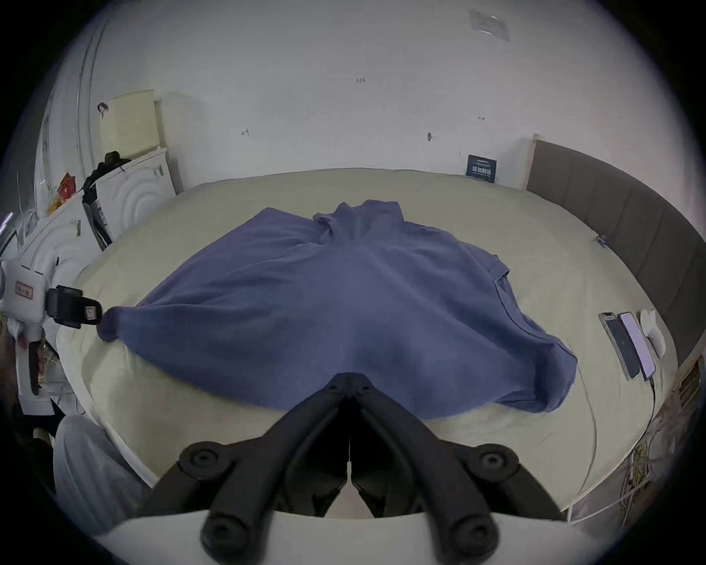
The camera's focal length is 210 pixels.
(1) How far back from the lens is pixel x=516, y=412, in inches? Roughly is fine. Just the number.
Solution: 5
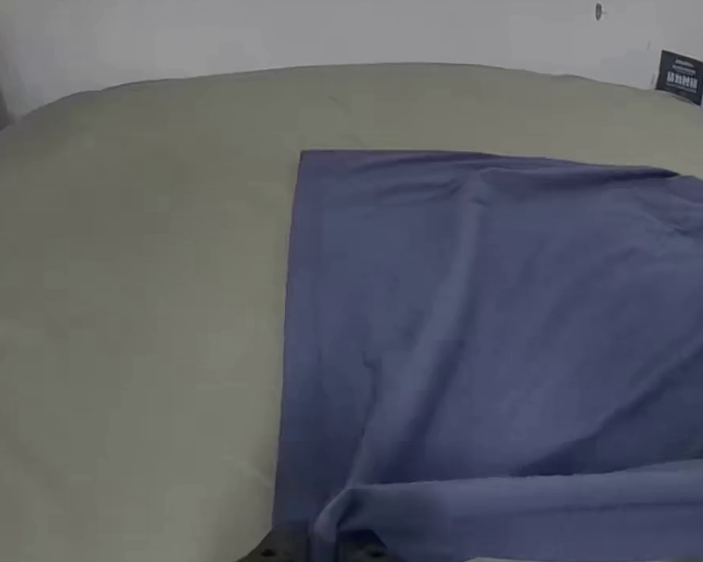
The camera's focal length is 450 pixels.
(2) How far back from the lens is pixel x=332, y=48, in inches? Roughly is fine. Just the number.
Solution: 39
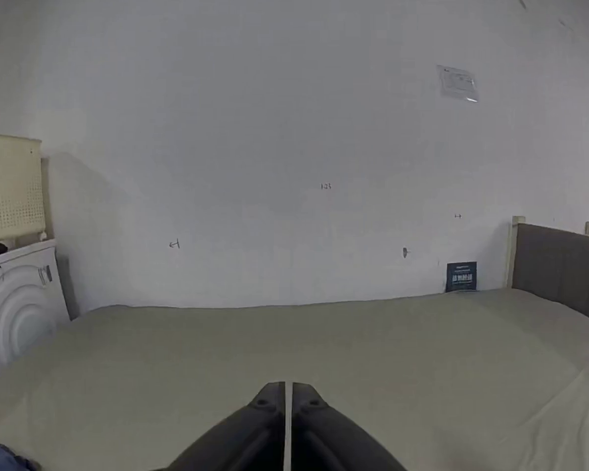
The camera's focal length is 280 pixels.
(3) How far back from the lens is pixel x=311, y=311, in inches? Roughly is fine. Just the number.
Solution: 40
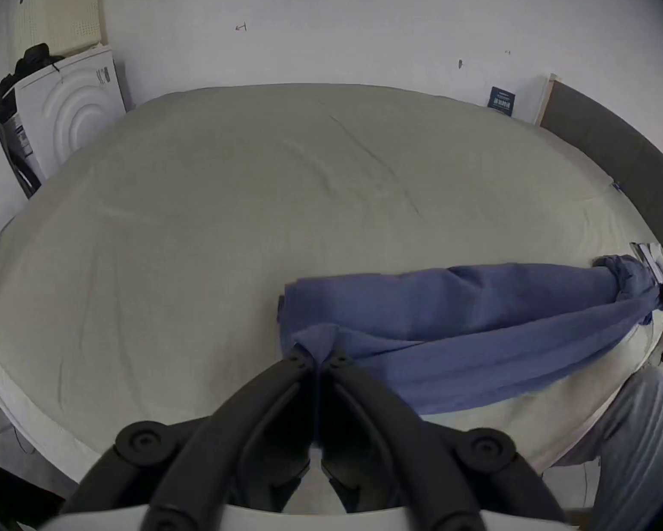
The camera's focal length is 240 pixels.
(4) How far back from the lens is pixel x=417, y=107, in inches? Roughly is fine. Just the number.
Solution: 24
